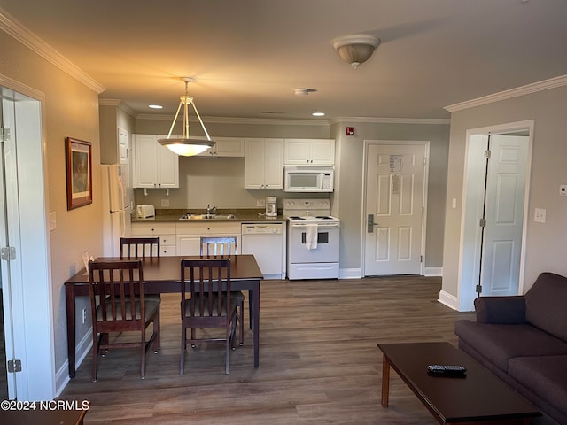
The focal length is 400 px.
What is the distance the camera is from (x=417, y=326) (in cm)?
438

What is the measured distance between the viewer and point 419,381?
7.72 ft

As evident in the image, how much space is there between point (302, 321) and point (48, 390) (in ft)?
8.08

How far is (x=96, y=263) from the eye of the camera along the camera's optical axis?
2916mm

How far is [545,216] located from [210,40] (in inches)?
126

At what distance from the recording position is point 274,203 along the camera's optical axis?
6422 millimetres

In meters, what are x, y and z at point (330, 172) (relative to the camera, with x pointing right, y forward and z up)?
(0.74, 6.33, 0.63)

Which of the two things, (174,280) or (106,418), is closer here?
(106,418)

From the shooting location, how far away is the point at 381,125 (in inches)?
239

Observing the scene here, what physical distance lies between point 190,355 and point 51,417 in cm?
193

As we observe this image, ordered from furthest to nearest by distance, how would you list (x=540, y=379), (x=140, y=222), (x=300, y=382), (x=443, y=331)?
(x=140, y=222) → (x=443, y=331) → (x=300, y=382) → (x=540, y=379)

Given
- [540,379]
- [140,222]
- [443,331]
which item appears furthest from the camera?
[140,222]

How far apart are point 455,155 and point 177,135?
3958mm

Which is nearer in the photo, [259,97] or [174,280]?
[174,280]

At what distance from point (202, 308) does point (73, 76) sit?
220cm

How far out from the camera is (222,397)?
293 centimetres

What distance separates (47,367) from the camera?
112 inches

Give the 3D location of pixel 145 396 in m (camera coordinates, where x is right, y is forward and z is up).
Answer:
(-1.00, 2.93, -1.33)

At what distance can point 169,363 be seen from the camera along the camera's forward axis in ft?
11.2

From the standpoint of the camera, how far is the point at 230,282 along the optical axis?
324cm

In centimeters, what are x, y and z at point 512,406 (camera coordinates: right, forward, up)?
(120, 211, -101)

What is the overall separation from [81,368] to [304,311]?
2411 mm
